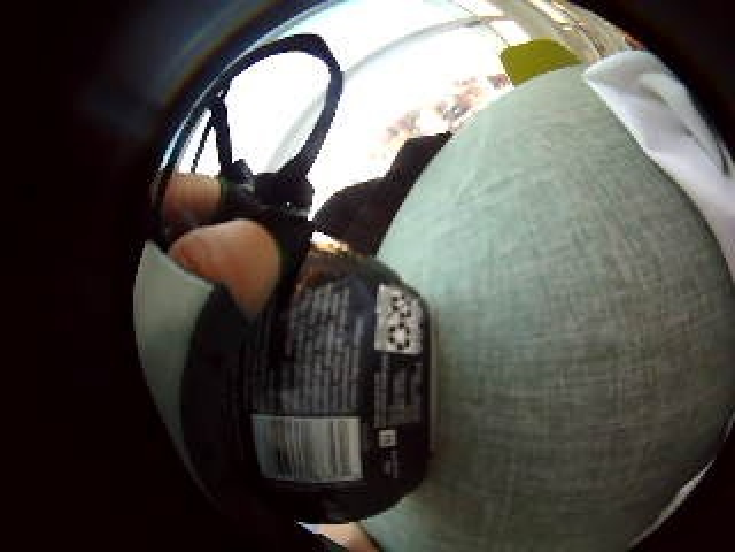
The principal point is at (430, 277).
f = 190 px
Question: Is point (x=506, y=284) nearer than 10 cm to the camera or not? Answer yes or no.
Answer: Yes

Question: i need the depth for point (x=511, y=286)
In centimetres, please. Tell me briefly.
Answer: The distance between the lens and point (x=511, y=286) is 7.2 cm.

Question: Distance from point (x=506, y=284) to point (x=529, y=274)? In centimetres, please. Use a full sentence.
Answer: The direct distance between point (x=529, y=274) and point (x=506, y=284) works out to 1.1 cm.

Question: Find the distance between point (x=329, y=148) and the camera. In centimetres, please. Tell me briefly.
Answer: Point (x=329, y=148) sits 147.8 cm from the camera.

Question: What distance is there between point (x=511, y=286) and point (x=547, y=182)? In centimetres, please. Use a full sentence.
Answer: Taking depth into account, point (x=511, y=286) and point (x=547, y=182) are 5.2 cm apart.

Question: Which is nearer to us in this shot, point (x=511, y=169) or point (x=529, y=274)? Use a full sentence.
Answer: Out of point (x=511, y=169) and point (x=529, y=274), closest to the camera is point (x=529, y=274).

